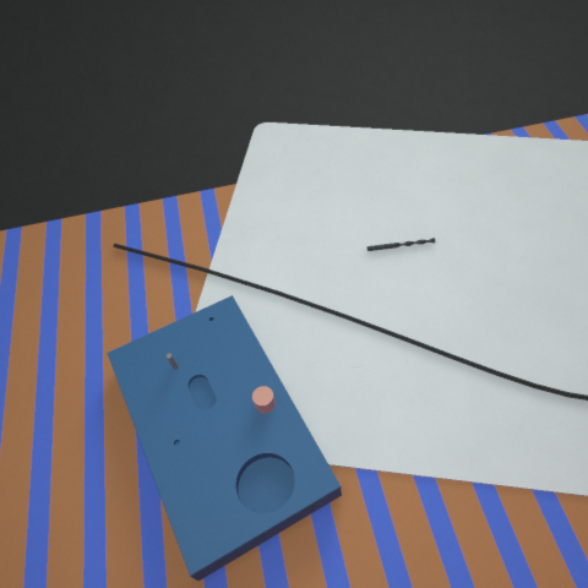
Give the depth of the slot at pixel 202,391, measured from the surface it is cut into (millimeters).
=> 5 mm
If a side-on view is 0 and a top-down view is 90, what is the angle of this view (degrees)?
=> 55°
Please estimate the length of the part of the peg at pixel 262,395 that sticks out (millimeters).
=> 16 mm
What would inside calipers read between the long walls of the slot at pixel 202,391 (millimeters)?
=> 17 mm
